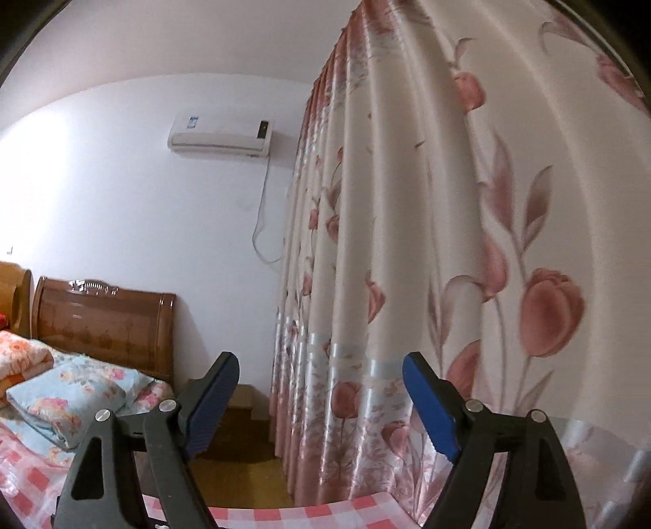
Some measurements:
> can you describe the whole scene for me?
it's a bedroom with white walls, and a long pale curtain with pink flowers hangs on the right. on the left there's a bed with floral bedding, and a white air conditioner is mounted high on the wall. two black gripper fingers with blue pads reach in from the bottom.
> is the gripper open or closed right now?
the gripper is open, with a wide gap between its two fingers.
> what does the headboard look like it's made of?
dark polished wood
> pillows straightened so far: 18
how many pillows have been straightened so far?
18 pillows
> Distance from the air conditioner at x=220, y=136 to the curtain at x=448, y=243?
188.0 cm.
